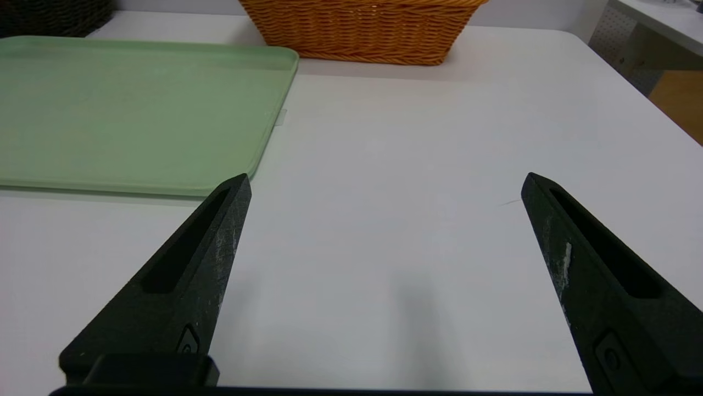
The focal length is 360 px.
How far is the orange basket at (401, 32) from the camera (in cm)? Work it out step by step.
Actual size ≈ 23.4 cm
Edge pixels: (260, 32), (460, 32)
Size in pixels = 460 − 260 = 200 px
Depth = focal length × actual size / size in pixels = 360 × 23.4 / 200 = 42.1 cm
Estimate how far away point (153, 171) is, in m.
0.280
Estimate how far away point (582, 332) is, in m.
0.084
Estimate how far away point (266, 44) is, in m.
0.476
